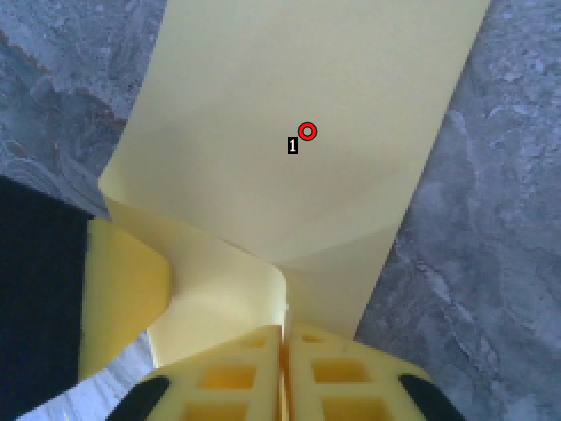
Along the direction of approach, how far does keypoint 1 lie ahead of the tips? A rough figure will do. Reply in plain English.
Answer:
29 millimeters along the approach axis.
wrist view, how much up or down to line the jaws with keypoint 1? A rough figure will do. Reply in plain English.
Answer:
Around 51 millimeters up, I think.
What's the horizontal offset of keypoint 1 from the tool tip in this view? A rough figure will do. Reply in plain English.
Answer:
That's 6 millimeters to the right.
